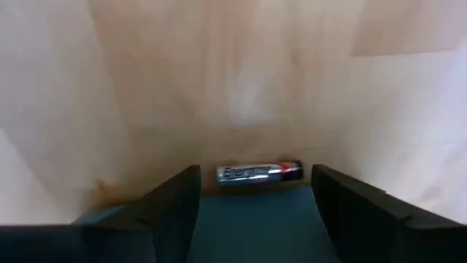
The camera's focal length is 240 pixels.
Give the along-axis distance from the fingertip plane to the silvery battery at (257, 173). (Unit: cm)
0.9 cm along the approach axis.

